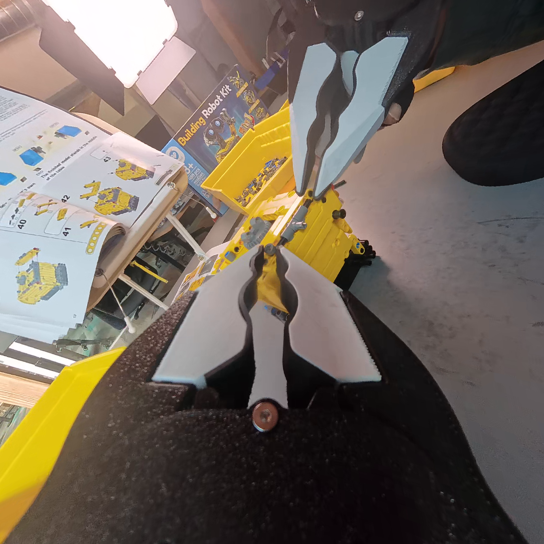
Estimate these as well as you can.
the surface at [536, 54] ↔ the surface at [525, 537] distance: 16.0in
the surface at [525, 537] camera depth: 3.7in
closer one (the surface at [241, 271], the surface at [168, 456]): the surface at [168, 456]
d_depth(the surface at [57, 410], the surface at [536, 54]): 5.7in
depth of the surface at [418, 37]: 5.2in
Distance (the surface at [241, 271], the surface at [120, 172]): 15.6in
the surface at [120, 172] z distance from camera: 14.9in
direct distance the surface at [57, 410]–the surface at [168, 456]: 20.4in
